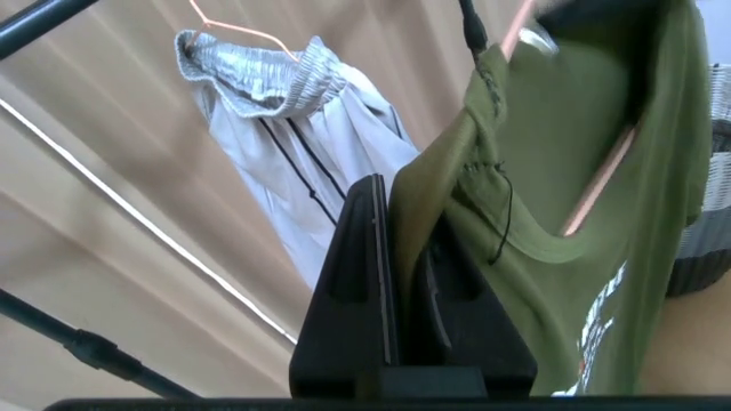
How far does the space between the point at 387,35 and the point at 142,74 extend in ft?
1.463

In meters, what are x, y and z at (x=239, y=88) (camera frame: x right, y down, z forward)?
(-0.144, -0.138, 0.436)

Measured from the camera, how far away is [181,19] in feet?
1.748

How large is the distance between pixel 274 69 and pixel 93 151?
34.3 cm

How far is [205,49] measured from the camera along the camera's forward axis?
441mm

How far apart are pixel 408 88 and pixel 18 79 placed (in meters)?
0.649

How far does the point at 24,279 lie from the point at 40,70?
1.039 ft

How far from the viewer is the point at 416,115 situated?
85.6 cm

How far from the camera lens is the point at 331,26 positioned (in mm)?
662

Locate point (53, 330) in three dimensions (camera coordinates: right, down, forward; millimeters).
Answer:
(-350, 143, 414)

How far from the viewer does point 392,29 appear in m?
0.731

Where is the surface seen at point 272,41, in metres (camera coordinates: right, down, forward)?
(-0.150, -0.276, 0.622)

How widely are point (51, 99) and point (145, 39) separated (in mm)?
148

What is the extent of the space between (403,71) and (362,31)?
13.1cm

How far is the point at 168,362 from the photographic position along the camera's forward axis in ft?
2.485

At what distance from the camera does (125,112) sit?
545 mm

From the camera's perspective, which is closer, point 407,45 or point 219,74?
point 219,74

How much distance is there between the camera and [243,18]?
578 mm

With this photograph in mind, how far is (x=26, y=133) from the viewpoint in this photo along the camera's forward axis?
0.489 m

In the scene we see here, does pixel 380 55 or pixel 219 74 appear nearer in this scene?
pixel 219 74
